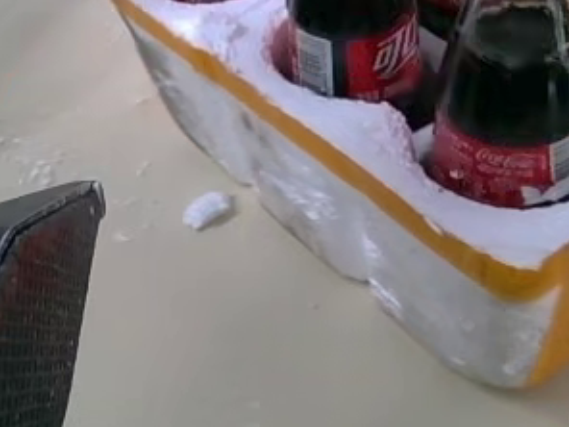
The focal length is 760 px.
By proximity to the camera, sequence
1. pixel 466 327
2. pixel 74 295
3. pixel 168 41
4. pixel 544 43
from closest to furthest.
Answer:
pixel 74 295 < pixel 544 43 < pixel 466 327 < pixel 168 41

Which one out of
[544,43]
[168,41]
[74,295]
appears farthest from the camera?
[168,41]

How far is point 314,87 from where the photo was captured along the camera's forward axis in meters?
0.286

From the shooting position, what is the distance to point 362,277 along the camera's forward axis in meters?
0.321

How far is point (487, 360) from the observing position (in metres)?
0.271

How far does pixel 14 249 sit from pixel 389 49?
21.9cm

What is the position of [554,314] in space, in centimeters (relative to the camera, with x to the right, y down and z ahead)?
(8.4, 3.1, 24.0)

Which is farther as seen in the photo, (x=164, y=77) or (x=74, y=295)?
(x=164, y=77)

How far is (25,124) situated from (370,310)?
23.8cm

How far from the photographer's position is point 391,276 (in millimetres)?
282

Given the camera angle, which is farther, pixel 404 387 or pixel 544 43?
pixel 404 387

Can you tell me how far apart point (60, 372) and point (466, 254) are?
0.527ft

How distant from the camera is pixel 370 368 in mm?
312

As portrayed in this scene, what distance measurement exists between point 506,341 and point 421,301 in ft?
0.114

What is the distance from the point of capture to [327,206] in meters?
0.294

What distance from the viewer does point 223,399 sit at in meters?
0.312

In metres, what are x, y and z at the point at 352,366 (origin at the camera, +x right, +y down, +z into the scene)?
(0.027, 0.062, 0.314)

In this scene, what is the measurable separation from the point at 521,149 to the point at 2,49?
38.2cm

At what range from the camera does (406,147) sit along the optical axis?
9.94 inches

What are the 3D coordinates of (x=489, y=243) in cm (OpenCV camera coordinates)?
(5.9, 0.8, 22.1)

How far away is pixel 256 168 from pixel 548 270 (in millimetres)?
148

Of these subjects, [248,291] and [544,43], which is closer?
[544,43]

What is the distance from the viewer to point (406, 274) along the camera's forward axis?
270 millimetres
